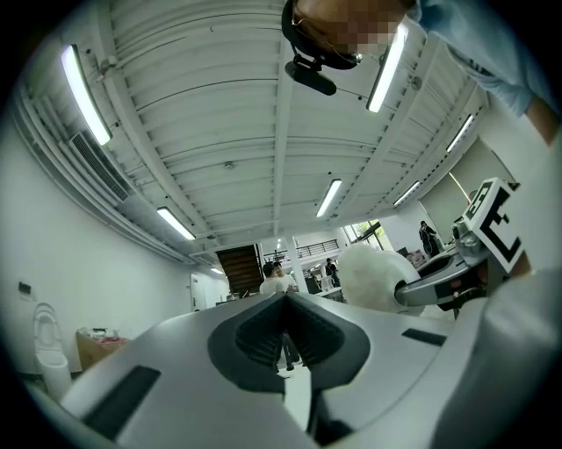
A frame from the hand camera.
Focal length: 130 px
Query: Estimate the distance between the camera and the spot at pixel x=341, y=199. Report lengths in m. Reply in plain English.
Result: As far as I can tell, the spot at pixel x=341, y=199 is 3.49 metres from the camera.
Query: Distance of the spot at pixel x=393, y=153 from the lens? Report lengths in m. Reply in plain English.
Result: Relative to the camera, the spot at pixel x=393, y=153 sits at a depth of 2.23 metres.
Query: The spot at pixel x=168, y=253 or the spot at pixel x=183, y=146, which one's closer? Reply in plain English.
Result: Of the spot at pixel x=183, y=146 and the spot at pixel x=168, y=253, the one in front from the camera's view is the spot at pixel x=183, y=146.
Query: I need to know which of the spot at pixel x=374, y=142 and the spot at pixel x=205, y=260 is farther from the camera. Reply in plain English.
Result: Of the spot at pixel x=374, y=142 and the spot at pixel x=205, y=260, the one sitting further away is the spot at pixel x=205, y=260.
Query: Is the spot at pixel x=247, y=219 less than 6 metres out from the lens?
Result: yes
